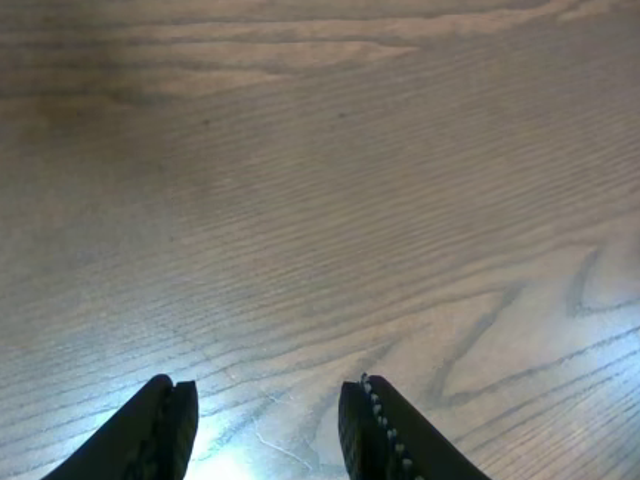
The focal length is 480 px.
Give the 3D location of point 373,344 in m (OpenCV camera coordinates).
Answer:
(0.032, 0.066, 0.309)

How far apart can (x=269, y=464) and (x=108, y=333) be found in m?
0.12

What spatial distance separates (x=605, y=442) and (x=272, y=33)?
15.00 inches

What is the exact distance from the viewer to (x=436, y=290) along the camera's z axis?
331mm

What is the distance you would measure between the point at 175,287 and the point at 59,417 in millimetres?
87

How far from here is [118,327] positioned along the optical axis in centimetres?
24.7

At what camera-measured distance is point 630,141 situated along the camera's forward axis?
42.0 centimetres

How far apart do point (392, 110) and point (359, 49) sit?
0.04 meters

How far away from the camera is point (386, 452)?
82 millimetres

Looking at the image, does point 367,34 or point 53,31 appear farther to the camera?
point 367,34

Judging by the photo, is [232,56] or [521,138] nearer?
[232,56]

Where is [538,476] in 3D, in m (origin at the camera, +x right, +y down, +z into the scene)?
(0.153, 0.167, 0.356)

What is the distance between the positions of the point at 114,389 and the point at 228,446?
72 millimetres

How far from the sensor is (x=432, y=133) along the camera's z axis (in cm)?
33.9

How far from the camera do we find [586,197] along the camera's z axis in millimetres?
395

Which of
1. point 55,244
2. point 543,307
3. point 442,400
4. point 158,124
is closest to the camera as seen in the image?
point 55,244

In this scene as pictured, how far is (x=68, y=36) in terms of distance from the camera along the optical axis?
0.24 meters

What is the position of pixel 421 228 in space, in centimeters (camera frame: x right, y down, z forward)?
(6.7, -0.8, 33.0)

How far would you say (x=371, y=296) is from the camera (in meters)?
0.31

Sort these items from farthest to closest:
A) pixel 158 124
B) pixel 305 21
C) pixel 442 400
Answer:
pixel 442 400
pixel 305 21
pixel 158 124

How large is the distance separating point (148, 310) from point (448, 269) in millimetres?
198

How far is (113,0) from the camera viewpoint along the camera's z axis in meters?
0.26

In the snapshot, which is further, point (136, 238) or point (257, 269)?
point (257, 269)
